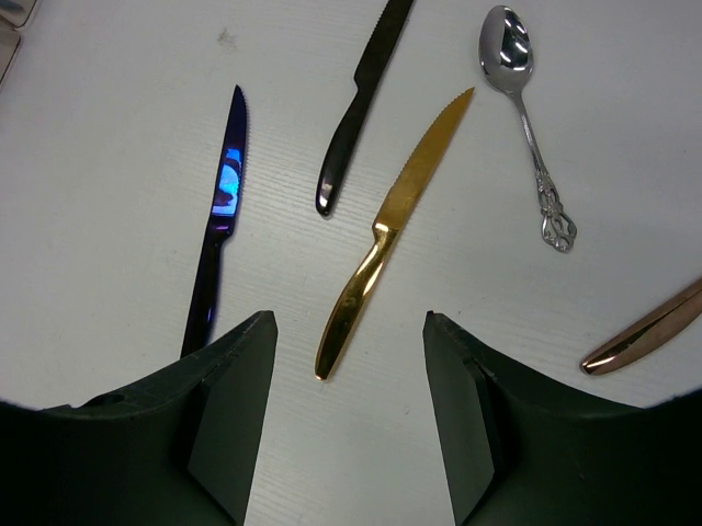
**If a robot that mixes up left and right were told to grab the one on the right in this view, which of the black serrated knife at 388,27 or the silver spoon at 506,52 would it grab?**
the black serrated knife

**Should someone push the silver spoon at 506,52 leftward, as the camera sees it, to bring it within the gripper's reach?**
yes

